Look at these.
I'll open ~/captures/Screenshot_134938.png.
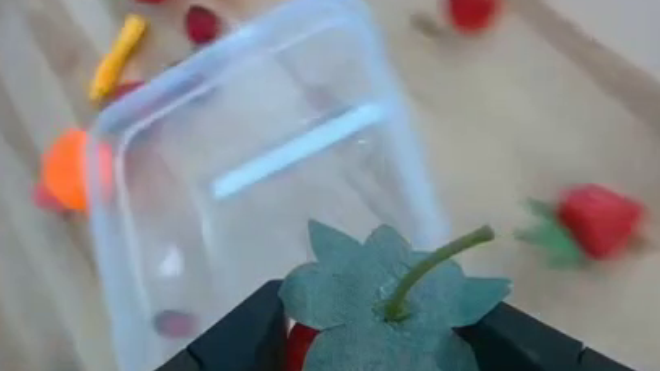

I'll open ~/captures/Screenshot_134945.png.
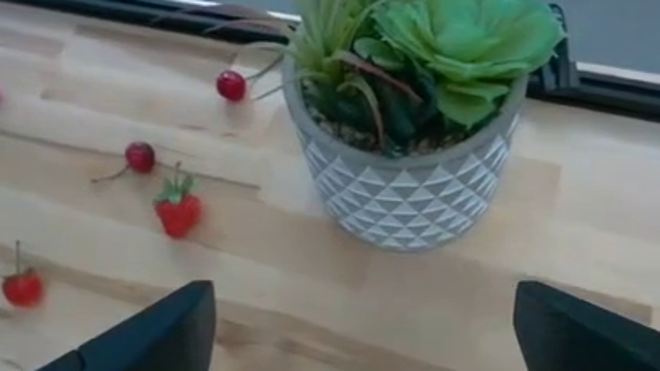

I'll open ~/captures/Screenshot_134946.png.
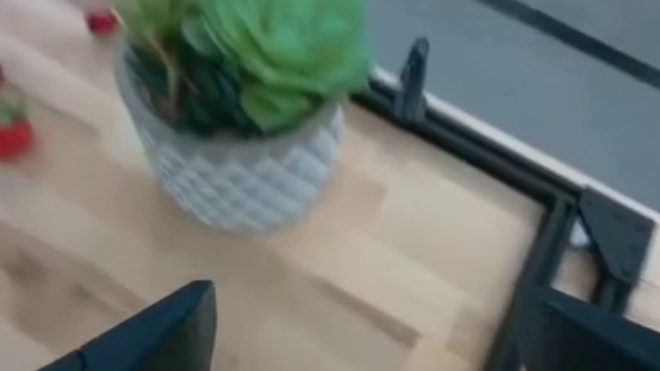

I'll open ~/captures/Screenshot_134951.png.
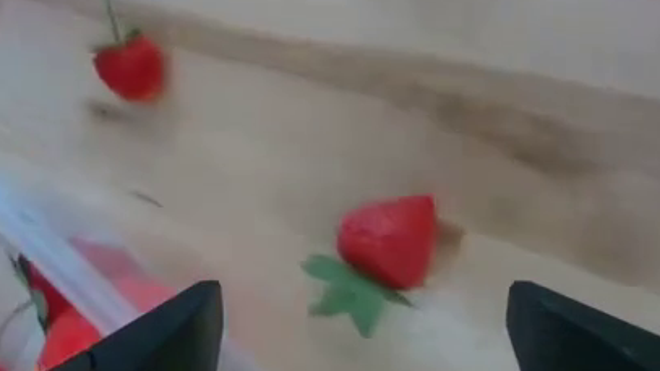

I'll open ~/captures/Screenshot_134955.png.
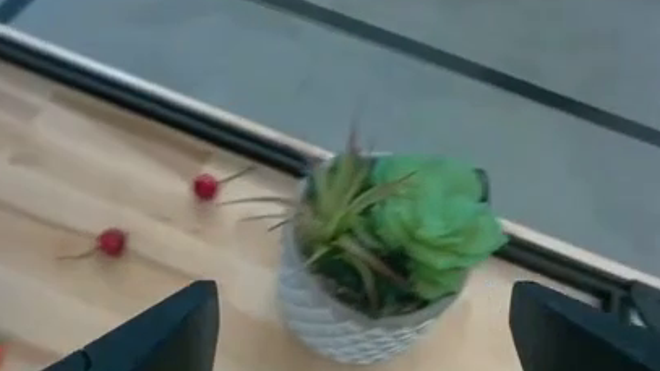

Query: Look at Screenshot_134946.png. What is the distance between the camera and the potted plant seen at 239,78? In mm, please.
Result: around 257 mm
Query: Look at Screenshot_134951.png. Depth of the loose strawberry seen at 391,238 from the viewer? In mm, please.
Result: around 167 mm
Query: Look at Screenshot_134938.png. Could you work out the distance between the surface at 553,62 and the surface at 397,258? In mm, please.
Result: around 198 mm
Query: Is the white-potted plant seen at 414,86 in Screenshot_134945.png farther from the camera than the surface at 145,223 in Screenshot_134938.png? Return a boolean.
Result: false
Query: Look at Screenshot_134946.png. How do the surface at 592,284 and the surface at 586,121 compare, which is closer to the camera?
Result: the surface at 592,284
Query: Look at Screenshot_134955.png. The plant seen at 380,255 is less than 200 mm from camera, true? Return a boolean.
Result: false
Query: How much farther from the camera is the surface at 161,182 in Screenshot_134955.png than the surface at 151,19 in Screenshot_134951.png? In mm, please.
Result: 275 mm
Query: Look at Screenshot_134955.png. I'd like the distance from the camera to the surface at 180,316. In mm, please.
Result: around 84 mm
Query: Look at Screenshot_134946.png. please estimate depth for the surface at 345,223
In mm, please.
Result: around 393 mm
